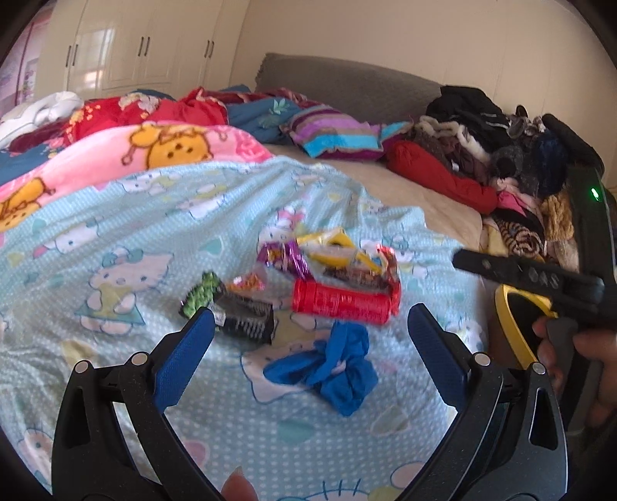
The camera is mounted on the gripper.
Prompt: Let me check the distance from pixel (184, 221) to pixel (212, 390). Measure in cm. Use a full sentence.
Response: The distance separating pixel (184, 221) and pixel (212, 390) is roughly 22.1 centimeters.

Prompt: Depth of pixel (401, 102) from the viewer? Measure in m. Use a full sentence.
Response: In camera coordinates, pixel (401, 102) has a depth of 1.272 meters.

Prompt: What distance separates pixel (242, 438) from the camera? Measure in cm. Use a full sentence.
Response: The camera sees pixel (242, 438) at a depth of 10.9 centimeters.

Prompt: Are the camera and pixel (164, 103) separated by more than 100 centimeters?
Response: No.

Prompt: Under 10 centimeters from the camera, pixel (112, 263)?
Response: No.

